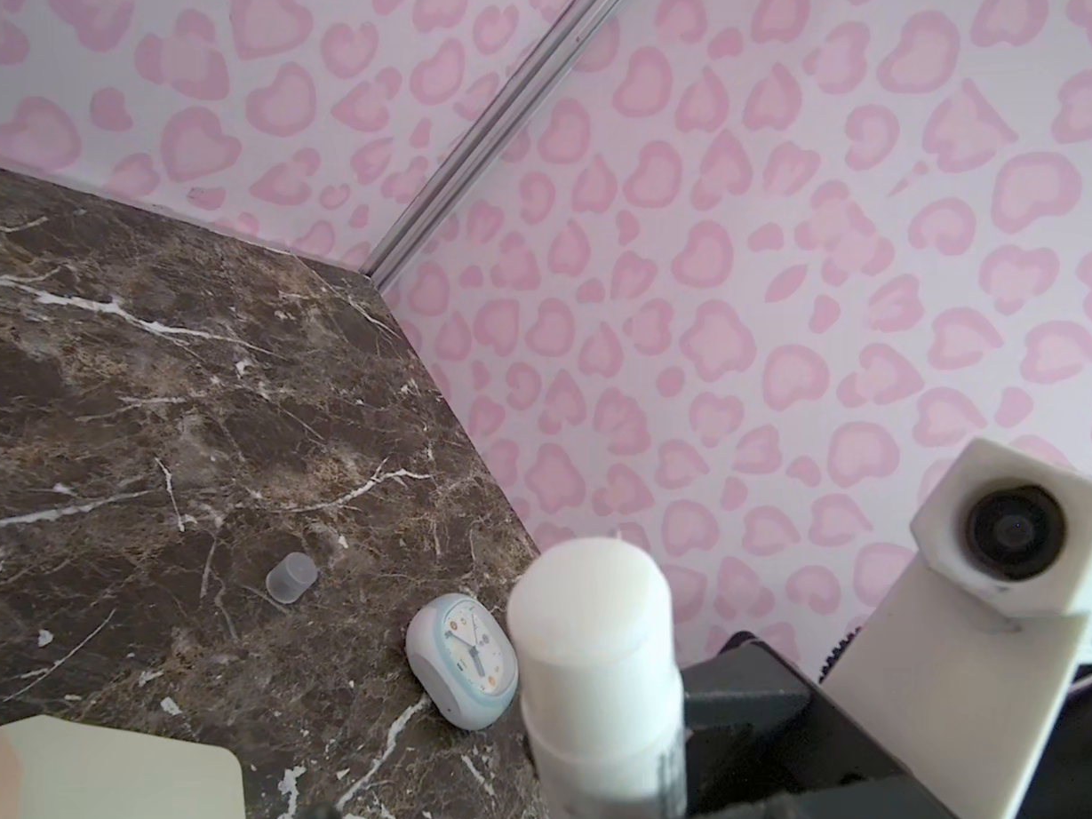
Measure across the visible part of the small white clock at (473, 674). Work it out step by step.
Actual span ~ 10.4 cm
Opposite edges: (426, 604), (501, 716)
Span in pixels = sqrt((501 - 426)**2 + (716 - 604)**2) = 135 px
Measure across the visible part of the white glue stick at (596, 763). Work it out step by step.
Actual span ~ 2.3 cm
Opposite edges: (538, 771), (683, 753)
Span in pixels = sqrt((683 - 538)**2 + (771 - 753)**2) = 146 px
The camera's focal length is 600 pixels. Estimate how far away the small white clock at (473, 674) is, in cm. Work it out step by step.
Depth = focal length * actual span / span in pixels = 600 * 10.4 / 135 = 46.2 cm
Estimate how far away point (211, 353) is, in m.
0.502
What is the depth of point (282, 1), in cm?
51.0
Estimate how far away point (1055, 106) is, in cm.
56.6
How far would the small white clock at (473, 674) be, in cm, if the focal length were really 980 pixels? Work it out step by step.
Depth = focal length * actual span / span in pixels = 980 * 10.4 / 135 = 75.5 cm
